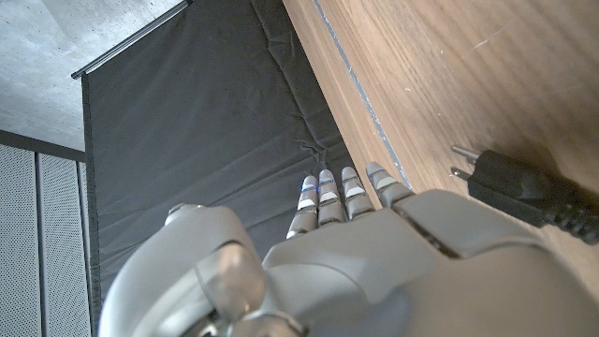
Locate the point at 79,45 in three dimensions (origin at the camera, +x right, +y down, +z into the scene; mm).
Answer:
(-906, -496, 874)

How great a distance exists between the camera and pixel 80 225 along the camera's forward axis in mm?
1248

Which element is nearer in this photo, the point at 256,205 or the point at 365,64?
the point at 365,64

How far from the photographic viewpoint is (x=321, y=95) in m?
0.612

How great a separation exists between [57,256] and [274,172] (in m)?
1.378

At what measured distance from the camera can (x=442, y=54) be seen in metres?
0.144

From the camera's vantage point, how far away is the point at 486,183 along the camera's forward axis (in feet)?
0.397

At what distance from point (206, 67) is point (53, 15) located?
0.623 meters

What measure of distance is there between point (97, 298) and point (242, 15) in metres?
0.955

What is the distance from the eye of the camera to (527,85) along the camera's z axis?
0.332 ft

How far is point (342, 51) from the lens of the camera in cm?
33.2

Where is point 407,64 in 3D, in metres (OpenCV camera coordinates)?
(0.099, -0.089, 0.184)

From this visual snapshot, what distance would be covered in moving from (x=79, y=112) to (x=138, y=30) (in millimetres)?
645

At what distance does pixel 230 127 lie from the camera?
652 millimetres

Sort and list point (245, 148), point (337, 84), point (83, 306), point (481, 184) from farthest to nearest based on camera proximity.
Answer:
point (83, 306), point (245, 148), point (337, 84), point (481, 184)

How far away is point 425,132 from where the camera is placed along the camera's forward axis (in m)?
0.196

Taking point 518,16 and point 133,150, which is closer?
point 518,16

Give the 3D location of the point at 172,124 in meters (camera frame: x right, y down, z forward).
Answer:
(-0.414, -0.156, 0.704)

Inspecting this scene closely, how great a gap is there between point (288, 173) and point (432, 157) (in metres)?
0.408

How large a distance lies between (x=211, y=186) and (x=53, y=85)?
1.042 m

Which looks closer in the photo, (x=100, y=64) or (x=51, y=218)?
(x=100, y=64)

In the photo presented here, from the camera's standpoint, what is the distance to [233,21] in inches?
29.52

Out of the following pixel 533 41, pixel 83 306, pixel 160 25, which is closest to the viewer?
pixel 533 41
